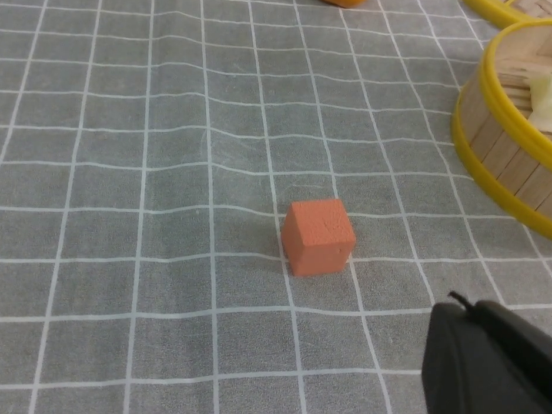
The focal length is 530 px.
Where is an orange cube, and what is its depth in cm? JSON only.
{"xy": [318, 239], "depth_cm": 32.5}
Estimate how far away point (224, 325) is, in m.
0.32
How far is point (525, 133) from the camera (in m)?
0.38
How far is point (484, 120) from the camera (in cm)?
41.0
